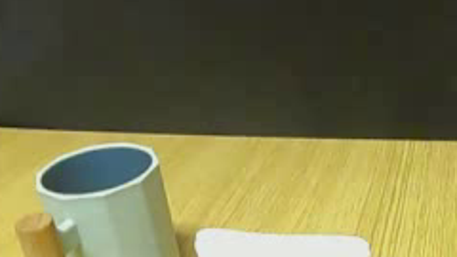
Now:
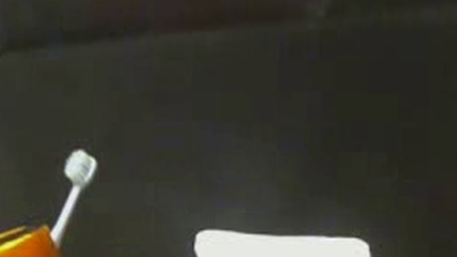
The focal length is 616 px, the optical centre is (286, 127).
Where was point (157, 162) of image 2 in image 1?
out of view
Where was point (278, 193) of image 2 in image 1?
[309, 4]
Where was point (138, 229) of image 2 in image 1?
[171, 44]
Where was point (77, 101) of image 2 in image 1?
out of view
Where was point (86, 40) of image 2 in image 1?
out of view
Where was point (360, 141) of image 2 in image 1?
out of view
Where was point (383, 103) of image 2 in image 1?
out of view
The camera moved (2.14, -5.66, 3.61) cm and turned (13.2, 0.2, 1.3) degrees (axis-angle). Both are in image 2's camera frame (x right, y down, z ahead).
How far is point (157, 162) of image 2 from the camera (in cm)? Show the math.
In image 1: out of view, so can't triangulate
Estimated depth ≈ 49.5 cm
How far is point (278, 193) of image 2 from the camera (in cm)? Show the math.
In image 1: (309, 4)
Lens distortion: too large to triangulate
Estimated depth ≈ 46.6 cm
